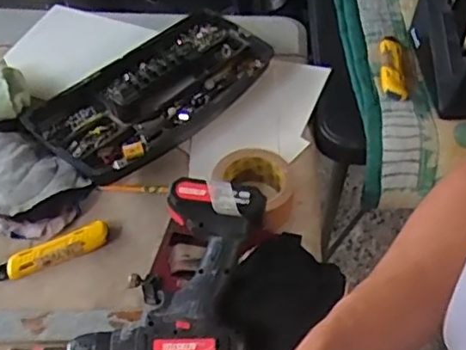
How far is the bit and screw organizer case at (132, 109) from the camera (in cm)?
85.9
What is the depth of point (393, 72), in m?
0.877
